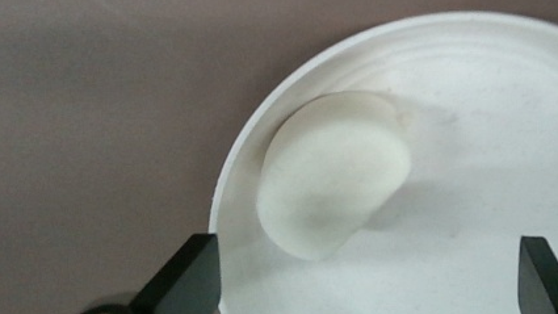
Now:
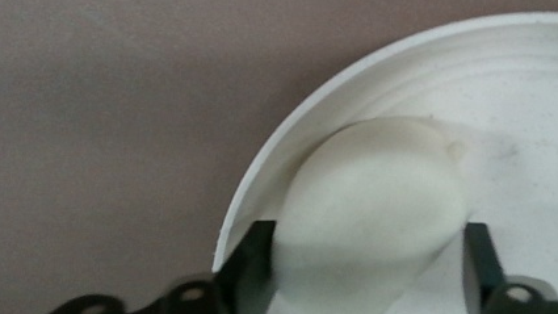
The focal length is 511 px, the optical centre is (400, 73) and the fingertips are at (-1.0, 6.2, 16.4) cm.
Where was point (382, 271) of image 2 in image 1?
[345, 210]
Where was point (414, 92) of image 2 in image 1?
[375, 71]
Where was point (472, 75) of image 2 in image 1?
[422, 57]
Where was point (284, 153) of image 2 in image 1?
[268, 119]
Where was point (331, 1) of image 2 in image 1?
out of view
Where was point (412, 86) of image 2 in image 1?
[374, 65]
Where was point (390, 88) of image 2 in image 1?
[356, 67]
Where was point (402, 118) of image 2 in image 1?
[364, 92]
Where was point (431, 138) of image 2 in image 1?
[386, 109]
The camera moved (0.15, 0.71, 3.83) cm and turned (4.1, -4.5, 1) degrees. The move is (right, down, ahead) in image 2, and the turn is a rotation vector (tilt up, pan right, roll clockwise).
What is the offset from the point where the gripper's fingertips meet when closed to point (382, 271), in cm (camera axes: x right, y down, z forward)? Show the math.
In image 1: (345, 210)
Lens distortion: small
Corrected for the turn = (345, 210) rotated by (-4.1, 4.5, -1) degrees = (387, 250)
Shift in y = 250 - 271 = -21 px
Pixels from centre = 250 - 73 = 177 px
Depth = (focal length · move down - pixels from centre · move ahead) / shift = (511 · 0.71 - 177 · 3.83) / (-21) = (362.81 - 677.91) / (-21) = -315.1 / (-21) = 15.0 cm
Right of the camera = (x - centre x) · depth / focal length = (382 - 400) · 15.0 / 511 = -0.5 cm
Down from the camera = (y - centre y) · depth / focal length = (271 - 73) · 15.0 / 511 = 5.8 cm
Offset = (right, down, depth) - fingertips = (-0.5, 5.8, 15.0) - (-1.0, 6.2, 16.4) = (0.5, -0.4, -1.4) cm
Would closing now pinch that exact spot? yes
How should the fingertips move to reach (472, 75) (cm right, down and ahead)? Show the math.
In image 1: (422, 57)
Lens distortion: small
Corrected for the turn = (422, 57) rotated by (-4.1, 4.5, -1) degrees = (462, 93)
Shift in y = 93 - 75 = 18 px
Pixels from centre = 93 - 73 = 20 px
Depth = (focal length · move down - pixels from centre · move ahead) / shift = (511 · 0.71 - 20 · 3.83) / 18 = (362.81 - 76.6) / 18 = 286.21 / 18 = 15.9 cm
Right of the camera = (x - centre x) · depth / focal length = (472 - 400) · 15.9 / 511 = 2.2 cm
Down from the camera = (y - centre y) · depth / focal length = (75 - 73) · 15.9 / 511 = 0.1 cm
Offset = (right, down, depth) - fingertips = (2.2, 0.1, 15.9) - (-1.0, 6.2, 16.4) = (3.2, -6.1, -0.5) cm
Would closing now pinch that exact spot? no
